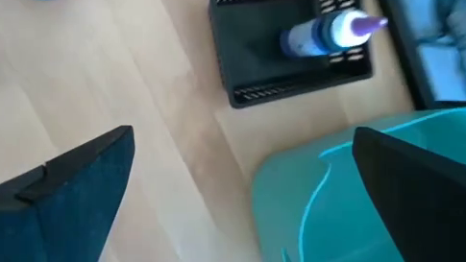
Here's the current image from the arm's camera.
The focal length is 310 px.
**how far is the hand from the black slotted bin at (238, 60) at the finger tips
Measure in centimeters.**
approximately 21.7 cm

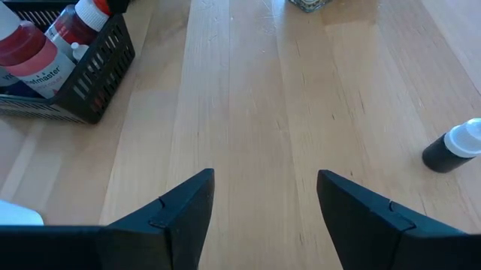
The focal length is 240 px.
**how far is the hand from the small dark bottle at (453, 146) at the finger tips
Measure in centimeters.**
approximately 11.3 cm

